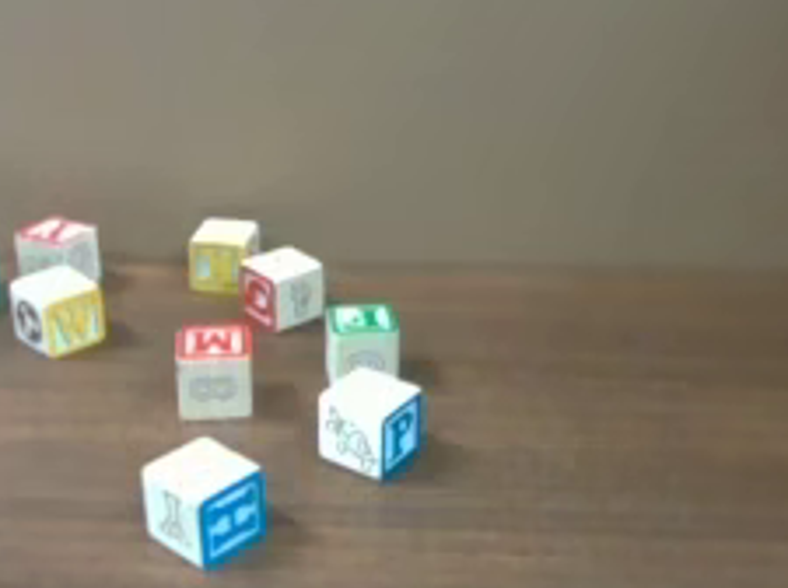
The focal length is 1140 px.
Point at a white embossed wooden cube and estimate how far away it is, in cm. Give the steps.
Location: (208, 344)
Edge pixels: (213, 327), (213, 418)
Size in pixels = 418 - 327 = 91 px
Actual size ≈ 3.9 cm
Distance from the camera = focal length · actual size / size in pixels = 1140 · 3.9 / 91 = 48.9 cm
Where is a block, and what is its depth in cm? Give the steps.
Location: (201, 481)
Edge pixels: (151, 534), (259, 470)
Size in pixels = √((259 - 151)² + (534 - 470)²) = 126 px
Actual size ≈ 4.6 cm
Distance from the camera = focal length · actual size / size in pixels = 1140 · 4.6 / 126 = 41.6 cm
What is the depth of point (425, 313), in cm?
58.6
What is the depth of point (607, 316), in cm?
59.1
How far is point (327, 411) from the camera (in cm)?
45.2
